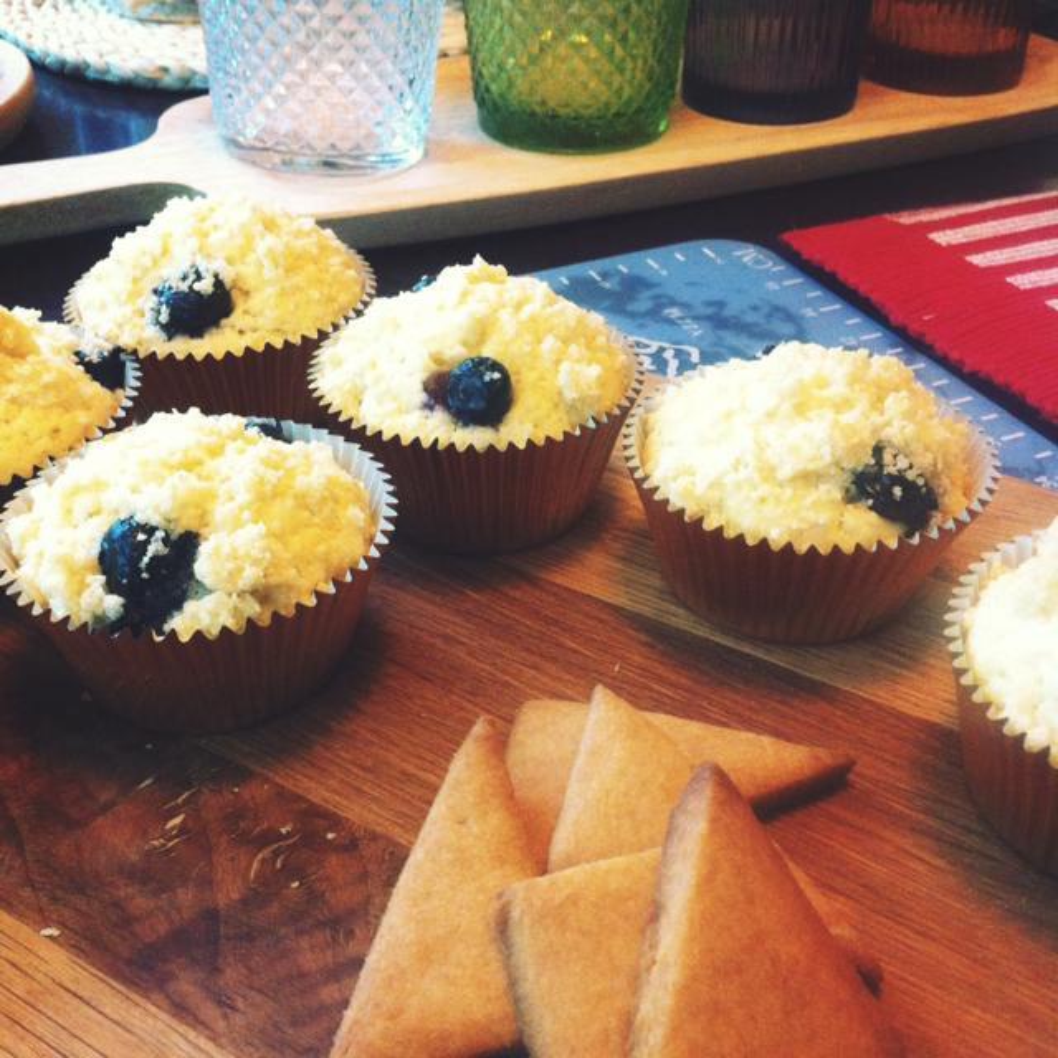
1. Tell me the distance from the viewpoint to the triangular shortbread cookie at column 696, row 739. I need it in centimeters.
35.8 cm
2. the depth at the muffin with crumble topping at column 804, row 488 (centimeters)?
38.4 cm
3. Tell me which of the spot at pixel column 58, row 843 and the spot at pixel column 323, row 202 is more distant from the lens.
the spot at pixel column 323, row 202
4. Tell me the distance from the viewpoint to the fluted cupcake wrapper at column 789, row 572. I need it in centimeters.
38.5 cm
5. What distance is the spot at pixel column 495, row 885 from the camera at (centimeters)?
32.9 cm
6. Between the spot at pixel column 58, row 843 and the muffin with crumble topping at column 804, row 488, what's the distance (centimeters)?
15.6 cm
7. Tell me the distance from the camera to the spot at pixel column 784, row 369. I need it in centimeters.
39.6 cm
